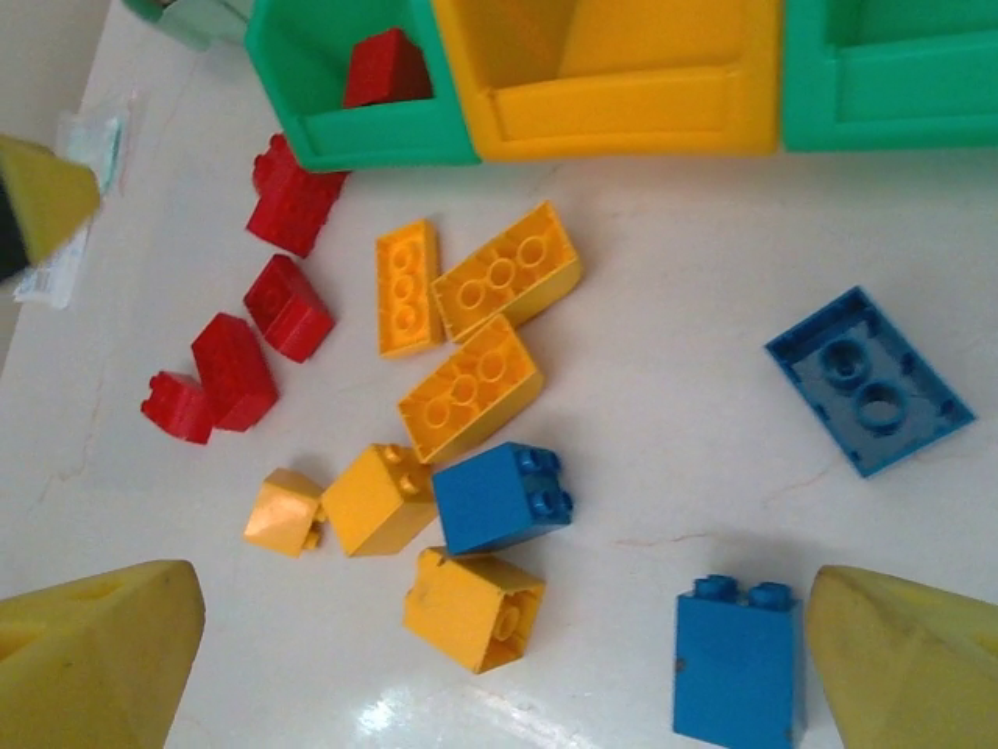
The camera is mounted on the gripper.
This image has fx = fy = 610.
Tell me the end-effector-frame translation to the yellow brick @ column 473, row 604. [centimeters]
left 1.0 cm, down 10.0 cm, forward 9.0 cm
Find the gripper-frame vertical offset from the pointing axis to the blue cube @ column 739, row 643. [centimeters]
down 7.2 cm
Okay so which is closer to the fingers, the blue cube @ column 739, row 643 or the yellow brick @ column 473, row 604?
the blue cube
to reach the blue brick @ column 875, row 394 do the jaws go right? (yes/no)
yes
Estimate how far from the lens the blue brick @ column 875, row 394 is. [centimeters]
17.8 cm
